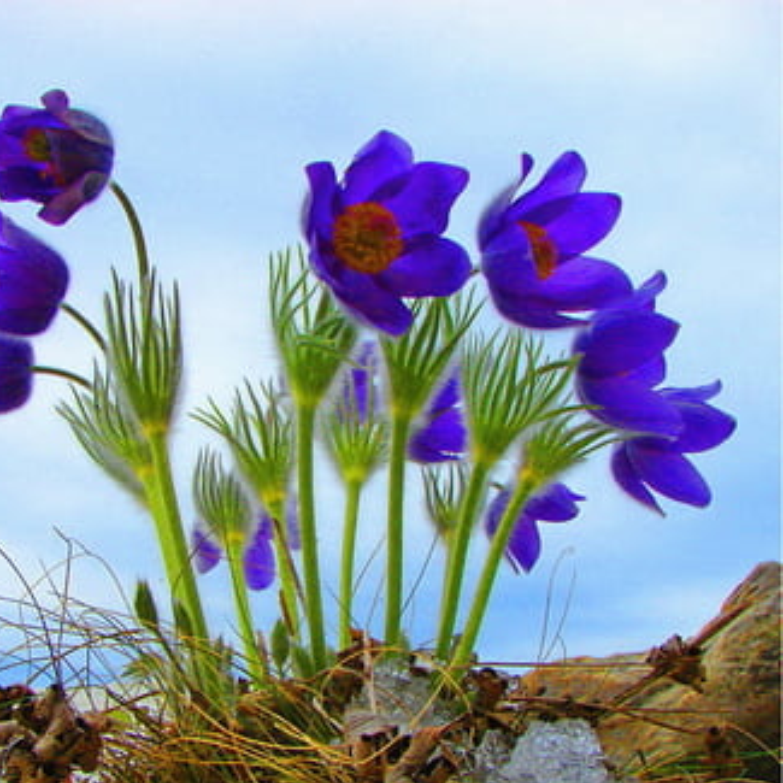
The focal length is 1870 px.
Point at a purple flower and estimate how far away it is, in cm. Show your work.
Pixel: (384, 232)
Opposite edges: (377, 133), (393, 333)
Size in pixels = sqrt((393 - 377)^2 + (333 - 133)^2) = 201 px
Physical size: about 5.2 cm
Depth = focal length * physical size / size in pixels = 1870 * 5.2 / 201 = 48.4 cm
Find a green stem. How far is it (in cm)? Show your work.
Pixel: (309, 533)
Opposite edges: (304, 403), (319, 668)
Size in pixels = sqrt((319 - 304)^2 + (668 - 403)^2) = 265 px
Physical size: about 7.4 cm
Depth = focal length * physical size / size in pixels = 1870 * 7.4 / 265 = 52.2 cm
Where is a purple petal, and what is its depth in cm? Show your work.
Pixel: (560, 283)
Opposite edges: (485, 273), (630, 290)
Size in pixels = sqrt((630 - 485)^2 + (290 - 273)^2) = 146 px
Physical size: about 3.9 cm
Depth = focal length * physical size / size in pixels = 1870 * 3.9 / 146 = 50.0 cm
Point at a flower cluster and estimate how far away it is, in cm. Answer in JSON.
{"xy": [348, 381], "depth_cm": 55.5}
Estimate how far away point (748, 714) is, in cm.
64.9
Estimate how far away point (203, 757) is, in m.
0.502
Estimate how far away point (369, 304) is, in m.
0.483
